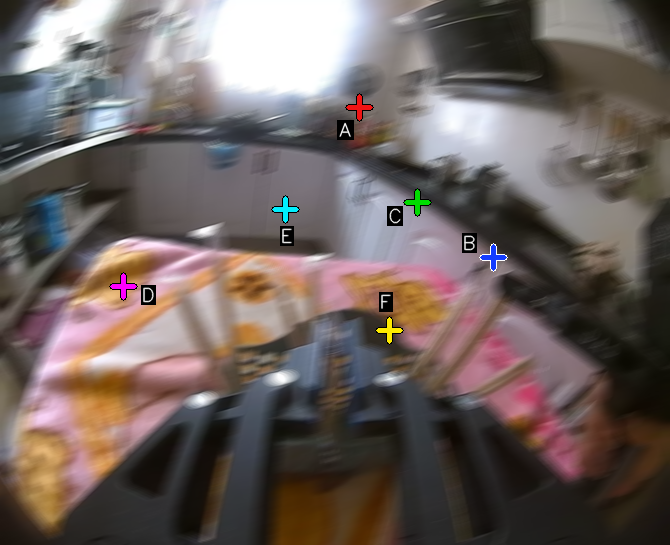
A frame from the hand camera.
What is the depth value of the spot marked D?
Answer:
33.4 centimeters.
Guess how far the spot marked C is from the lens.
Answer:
80.7 centimeters.
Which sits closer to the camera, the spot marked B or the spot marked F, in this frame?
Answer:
The spot marked F.
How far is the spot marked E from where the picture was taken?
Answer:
157.5 centimeters.
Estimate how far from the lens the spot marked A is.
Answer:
179.6 centimeters.
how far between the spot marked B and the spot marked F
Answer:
48.0 centimeters.
